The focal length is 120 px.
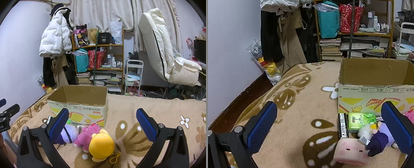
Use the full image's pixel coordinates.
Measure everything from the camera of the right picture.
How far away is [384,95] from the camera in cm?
26.4

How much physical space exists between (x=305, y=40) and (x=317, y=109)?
3.130 feet

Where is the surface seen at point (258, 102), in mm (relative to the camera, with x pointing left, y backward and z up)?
(217, -474, -81)

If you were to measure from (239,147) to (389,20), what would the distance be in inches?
51.76

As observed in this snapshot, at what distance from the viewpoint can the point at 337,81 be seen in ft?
1.547

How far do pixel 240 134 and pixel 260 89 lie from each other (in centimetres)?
132.5

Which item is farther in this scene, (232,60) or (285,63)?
(285,63)

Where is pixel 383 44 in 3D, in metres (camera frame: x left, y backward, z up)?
(-0.676, -0.977, 0.364)

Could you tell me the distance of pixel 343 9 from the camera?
86.8 centimetres

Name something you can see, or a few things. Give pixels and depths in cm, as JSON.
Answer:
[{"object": "hard green box", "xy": [361, 120], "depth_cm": 28.7}]

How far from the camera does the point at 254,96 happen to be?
4.019ft

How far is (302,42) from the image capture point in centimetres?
117.1

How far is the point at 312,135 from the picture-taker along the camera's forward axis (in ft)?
1.005

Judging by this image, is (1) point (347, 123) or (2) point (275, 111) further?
(1) point (347, 123)

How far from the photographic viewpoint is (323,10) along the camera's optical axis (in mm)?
870

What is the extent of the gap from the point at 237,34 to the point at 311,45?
741 mm

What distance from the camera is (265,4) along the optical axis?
2.017 feet

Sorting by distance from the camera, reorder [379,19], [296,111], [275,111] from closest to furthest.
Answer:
[275,111]
[296,111]
[379,19]
